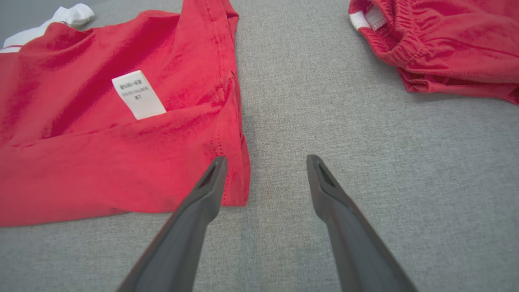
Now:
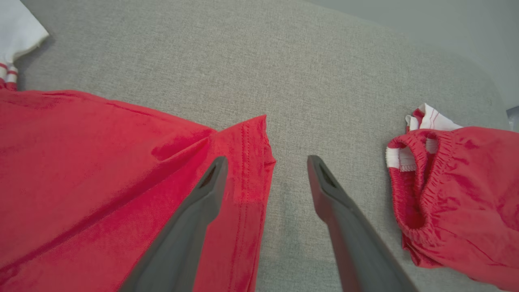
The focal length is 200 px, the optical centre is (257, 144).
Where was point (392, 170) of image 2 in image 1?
[363, 29]
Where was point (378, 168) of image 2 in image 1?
[349, 37]
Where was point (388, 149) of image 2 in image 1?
[351, 15]
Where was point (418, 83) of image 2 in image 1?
out of view
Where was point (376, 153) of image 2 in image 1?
[343, 27]
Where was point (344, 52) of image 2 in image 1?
out of view
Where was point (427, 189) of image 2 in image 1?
[398, 17]
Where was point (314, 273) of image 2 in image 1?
[314, 138]
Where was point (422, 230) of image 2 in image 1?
[404, 40]
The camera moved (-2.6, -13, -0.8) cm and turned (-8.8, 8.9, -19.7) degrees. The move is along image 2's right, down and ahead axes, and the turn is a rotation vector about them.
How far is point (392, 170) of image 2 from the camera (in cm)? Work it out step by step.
Match in image 1: (363, 29)
Lens distortion: small
Corrected for the turn = (363, 29) rotated by (8.8, -8.9, 19.7) degrees = (370, 36)
Shift in y = 36 - 170 = -134 px
Pixels from centre = 36 - 144 = -108 px
Depth = (focal length * move down - pixels from centre * move ahead) / shift = (200 * (-13) - (-108) * (-0.8)) / (-134) = (-2600 - 86.4) / (-134) = -2686.4 / (-134) = 20.0 cm
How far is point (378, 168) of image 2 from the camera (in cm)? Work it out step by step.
Match in image 1: (349, 37)
Lens distortion: small
Corrected for the turn = (349, 37) rotated by (8.8, -8.9, 19.7) degrees = (355, 38)
Shift in y = 38 - 168 = -130 px
Pixels from centre = 38 - 144 = -106 px
Depth = (focal length * move down - pixels from centre * move ahead) / shift = (200 * (-13) - (-106) * (-0.8)) / (-130) = (-2600 - 84.8) / (-130) = -2684.8 / (-130) = 20.7 cm
